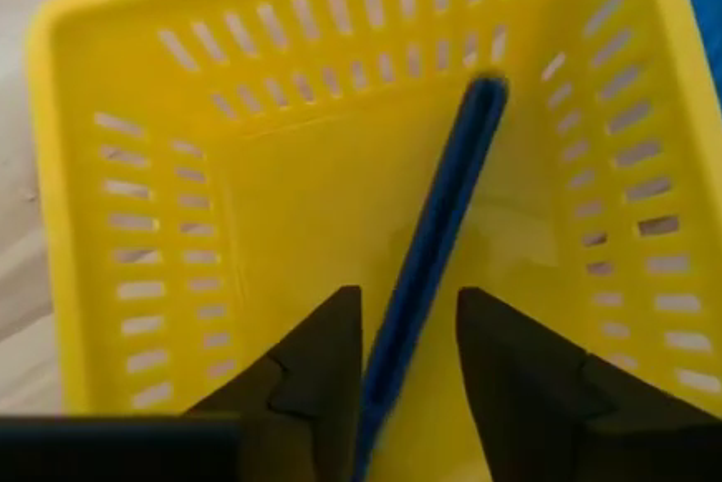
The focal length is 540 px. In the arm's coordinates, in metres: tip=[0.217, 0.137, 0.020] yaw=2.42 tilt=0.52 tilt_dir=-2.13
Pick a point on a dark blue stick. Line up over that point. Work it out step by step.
Dark blue stick: pixel (429, 250)
Where the gripper would land: (413, 315)
Error right in the picture ≈ 0.004 m
Error up in the picture ≈ 0.015 m
Picture right, in the arm's axes = (cos(yaw), sin(yaw)) = (cos(2.42), sin(2.42)) = (-0.751, 0.661)
Picture up, in the arm's axes = (-sin(yaw), cos(yaw)) = (-0.661, -0.751)
Move = error right · picture right + error up · picture up = 0.004 · (-0.751, 0.661) + 0.015 · (-0.661, -0.751) = (-0.013, -0.009) m
New position = tip + move = (0.217, 0.137) + (-0.013, -0.009) = (0.204, 0.128) m
Distance to move = √((-0.013)² + (-0.009)²) = 0.016 m
Lined up before moving (within 0.02 m)? 0.016 < 0.02, so yes
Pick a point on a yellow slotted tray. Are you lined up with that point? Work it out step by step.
Yellow slotted tray: pixel (144, 250)
Where the gripper would land: (413, 315)
Error right in the picture ≈ -0.059 m
Error up in the picture ≈ 0.014 m
Picture right, in the arm's axes = (cos(yaw), sin(yaw)) = (cos(2.42), sin(2.42)) = (-0.751, 0.661)
Picture up, in the arm's axes = (-sin(yaw), cos(yaw)) = (-0.661, -0.751)
Move = error right · picture right + error up · picture up = -0.059 · (-0.751, 0.661) + 0.014 · (-0.661, -0.751) = (0.035, -0.050) m
New position = tip + move = (0.217, 0.137) + (0.035, -0.050) = (0.252, 0.087) m
Distance to move = √(0.035² + (-0.050)²) = 0.061 m
Lined up (within 0.02 m)? 0.061 ≥ 0.02, so no
